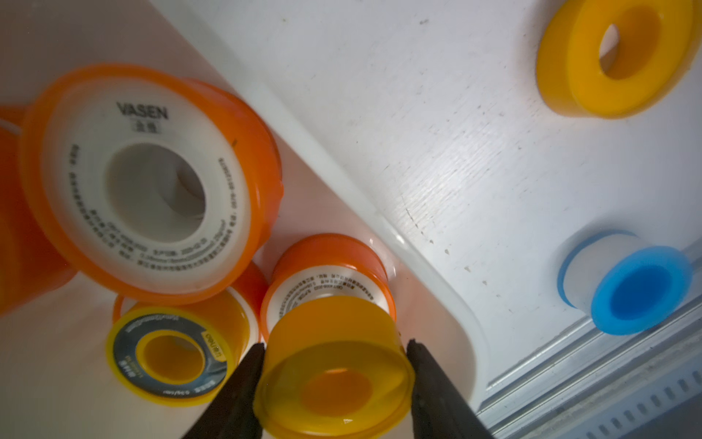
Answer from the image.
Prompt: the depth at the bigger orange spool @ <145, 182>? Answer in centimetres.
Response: 8.8 cm

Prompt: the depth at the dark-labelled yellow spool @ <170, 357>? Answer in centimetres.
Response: 11.5 cm

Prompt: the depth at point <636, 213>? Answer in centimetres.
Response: 14.4 cm

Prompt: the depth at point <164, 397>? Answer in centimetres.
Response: 11.8 cm

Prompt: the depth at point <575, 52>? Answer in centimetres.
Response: 10.2 cm

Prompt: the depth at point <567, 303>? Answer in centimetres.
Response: 16.2 cm

